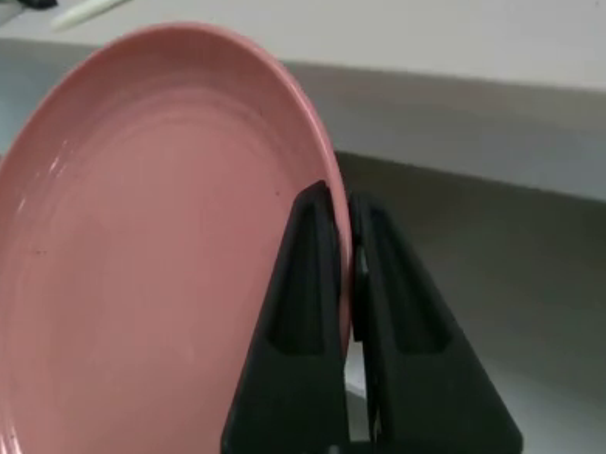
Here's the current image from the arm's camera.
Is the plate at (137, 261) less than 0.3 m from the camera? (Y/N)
Y.

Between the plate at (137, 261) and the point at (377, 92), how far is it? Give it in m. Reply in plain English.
Roughly 0.132 m in a straight line.

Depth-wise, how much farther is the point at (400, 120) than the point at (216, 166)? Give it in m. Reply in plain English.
That's about 0.087 m.

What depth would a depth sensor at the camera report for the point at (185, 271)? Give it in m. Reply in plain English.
Roughly 0.156 m.

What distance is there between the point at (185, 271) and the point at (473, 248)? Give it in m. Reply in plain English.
approx 0.518 m

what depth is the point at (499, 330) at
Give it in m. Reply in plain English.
0.523 m from the camera.

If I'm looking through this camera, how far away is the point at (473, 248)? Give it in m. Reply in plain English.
0.614 m from the camera.

